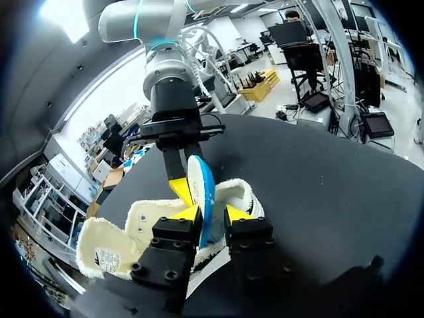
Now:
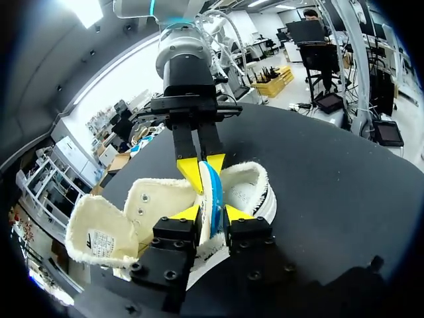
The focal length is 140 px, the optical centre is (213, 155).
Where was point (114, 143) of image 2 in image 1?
[106, 158]
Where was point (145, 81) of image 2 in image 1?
[133, 95]
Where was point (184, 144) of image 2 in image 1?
[174, 166]
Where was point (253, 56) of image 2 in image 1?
[238, 62]
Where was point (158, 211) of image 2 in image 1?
hidden
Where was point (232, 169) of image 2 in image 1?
[221, 186]
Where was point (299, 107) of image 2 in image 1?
[287, 109]
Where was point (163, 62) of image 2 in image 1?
[150, 86]
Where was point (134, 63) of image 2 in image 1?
[121, 77]
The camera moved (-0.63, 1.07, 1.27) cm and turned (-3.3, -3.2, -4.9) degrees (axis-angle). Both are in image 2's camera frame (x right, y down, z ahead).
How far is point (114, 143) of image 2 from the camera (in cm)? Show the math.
In image 1: (106, 158)
Lens distortion: too large to triangulate
Depth by eye ≈ 351.0 cm
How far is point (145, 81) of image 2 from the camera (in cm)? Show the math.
In image 1: (133, 95)
Lens distortion: too large to triangulate
Depth by eye ≈ 357.7 cm
